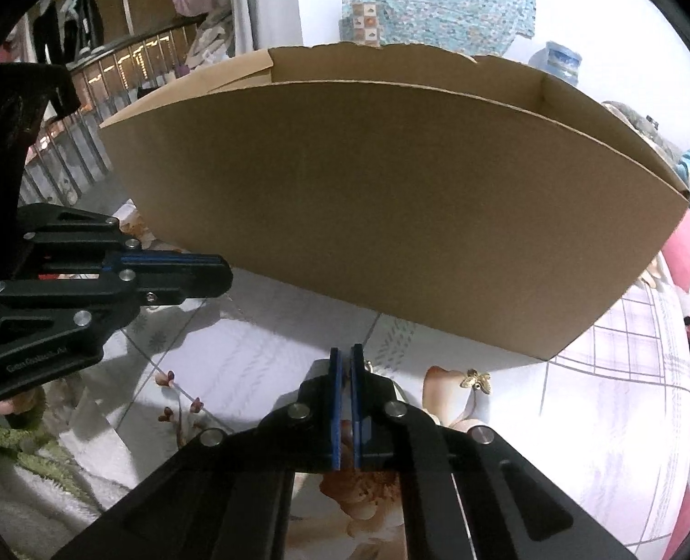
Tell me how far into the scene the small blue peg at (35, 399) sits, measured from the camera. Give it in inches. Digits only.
not in frame
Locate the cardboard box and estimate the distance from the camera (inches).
(392, 205), 3.4 inches
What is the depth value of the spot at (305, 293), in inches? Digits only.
6.1
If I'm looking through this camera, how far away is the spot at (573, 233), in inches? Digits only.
2.4
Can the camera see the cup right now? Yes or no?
no
